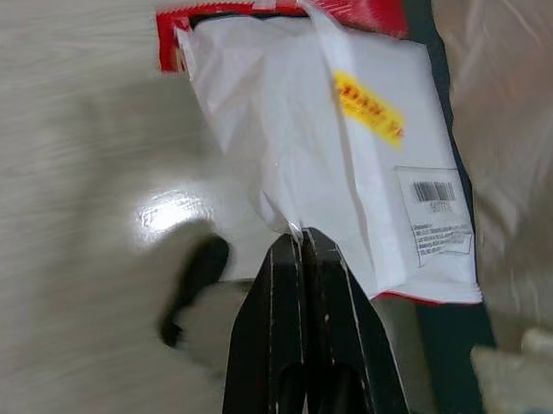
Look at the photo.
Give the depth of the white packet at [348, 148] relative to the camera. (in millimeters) about 142 mm
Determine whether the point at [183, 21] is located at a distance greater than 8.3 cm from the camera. yes
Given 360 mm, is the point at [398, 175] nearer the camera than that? yes
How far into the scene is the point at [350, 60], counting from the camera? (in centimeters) about 15.8 cm
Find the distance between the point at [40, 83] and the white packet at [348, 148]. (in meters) about 0.635 m
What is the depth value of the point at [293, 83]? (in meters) about 0.139 m
